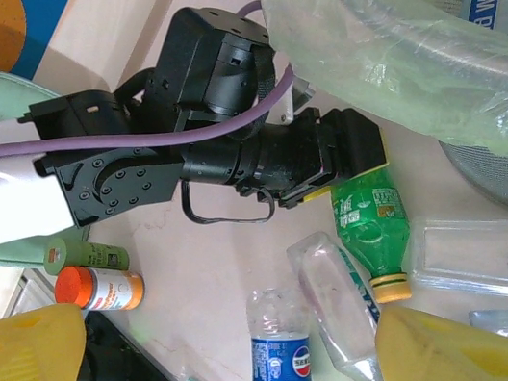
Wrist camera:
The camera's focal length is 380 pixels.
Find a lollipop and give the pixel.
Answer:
The camera can't see the lollipop from here.
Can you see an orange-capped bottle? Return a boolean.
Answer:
True
